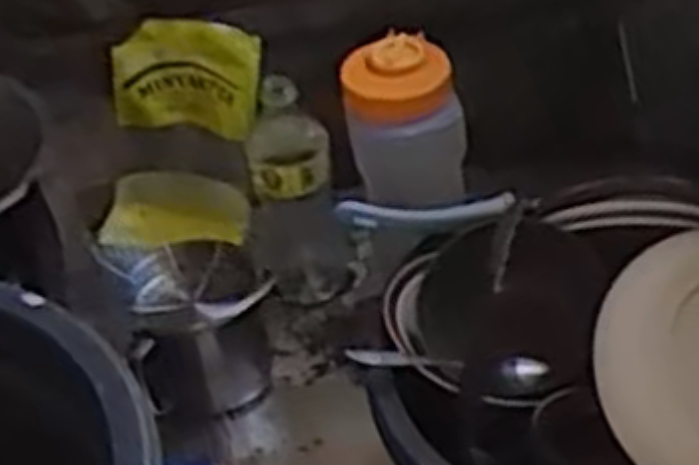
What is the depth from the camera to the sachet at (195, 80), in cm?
142.3
